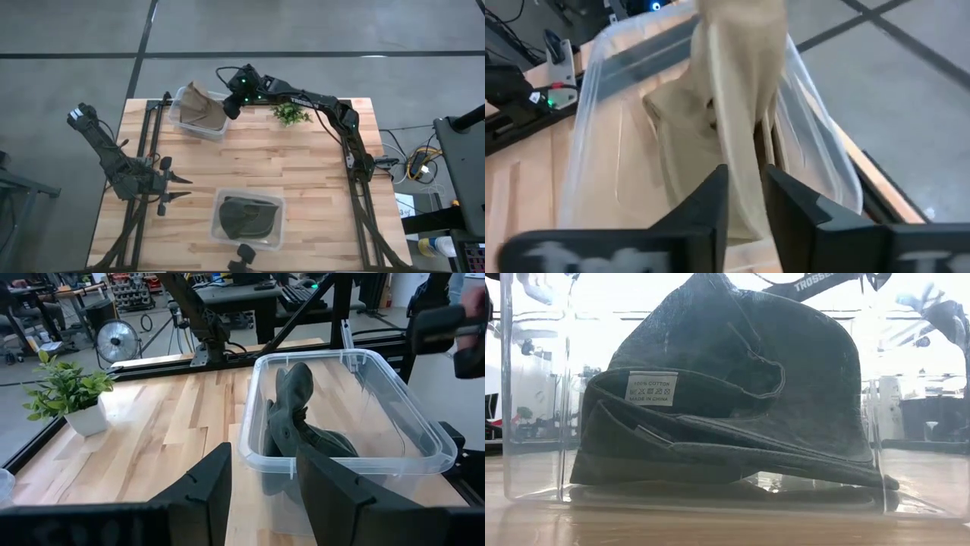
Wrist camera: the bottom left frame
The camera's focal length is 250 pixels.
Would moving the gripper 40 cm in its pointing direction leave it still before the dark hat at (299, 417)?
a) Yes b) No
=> b)
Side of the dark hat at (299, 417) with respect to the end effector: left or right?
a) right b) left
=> a)
